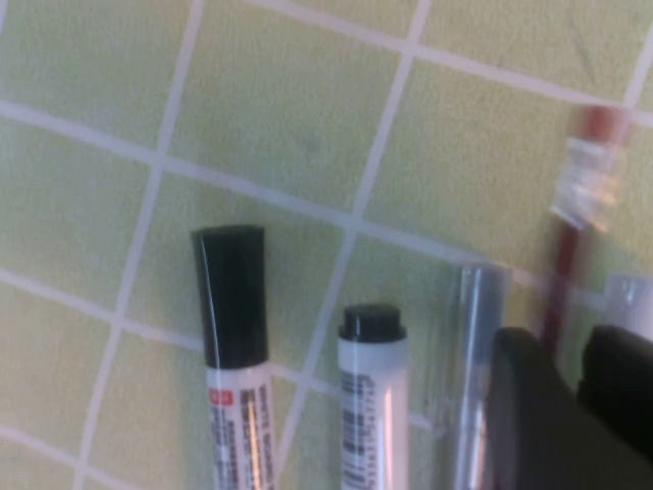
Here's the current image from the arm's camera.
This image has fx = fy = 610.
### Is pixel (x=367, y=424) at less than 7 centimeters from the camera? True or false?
false

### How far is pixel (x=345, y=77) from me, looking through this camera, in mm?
Pixel (x=345, y=77) sits about 142 millimeters away.

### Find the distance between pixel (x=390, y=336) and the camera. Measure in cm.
It's about 13.7 centimeters away.

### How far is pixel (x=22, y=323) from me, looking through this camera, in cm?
Close to 16.1 centimeters.

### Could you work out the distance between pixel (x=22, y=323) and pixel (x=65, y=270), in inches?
Estimated: 0.7 inches.

